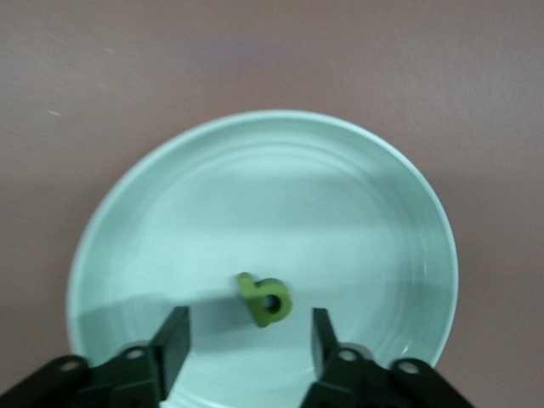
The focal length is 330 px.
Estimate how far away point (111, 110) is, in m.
0.16
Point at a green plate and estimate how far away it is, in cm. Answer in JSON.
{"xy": [340, 195], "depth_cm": 18.2}
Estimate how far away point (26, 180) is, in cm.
16.4
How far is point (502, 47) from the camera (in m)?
0.19
